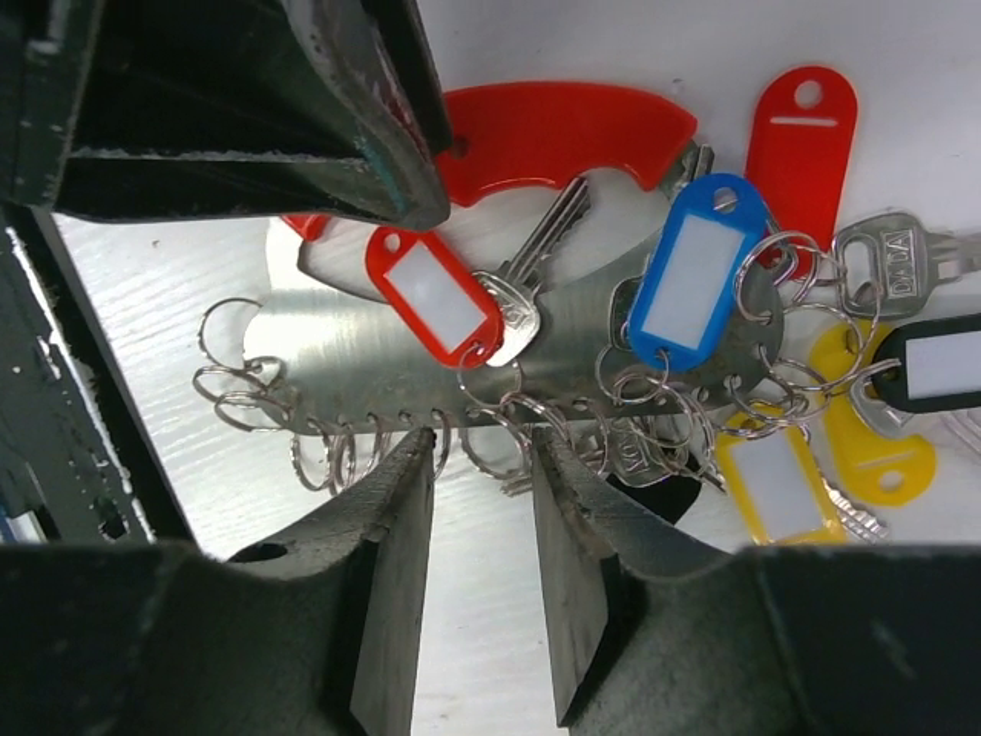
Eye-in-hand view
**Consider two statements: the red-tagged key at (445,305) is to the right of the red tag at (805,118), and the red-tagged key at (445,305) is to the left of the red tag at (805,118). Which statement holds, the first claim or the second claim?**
the second claim

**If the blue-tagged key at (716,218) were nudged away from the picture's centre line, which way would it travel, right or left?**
right

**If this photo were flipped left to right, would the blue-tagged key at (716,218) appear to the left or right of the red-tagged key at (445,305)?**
left

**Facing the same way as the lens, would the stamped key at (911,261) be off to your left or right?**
right

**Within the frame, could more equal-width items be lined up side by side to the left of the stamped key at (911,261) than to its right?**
yes

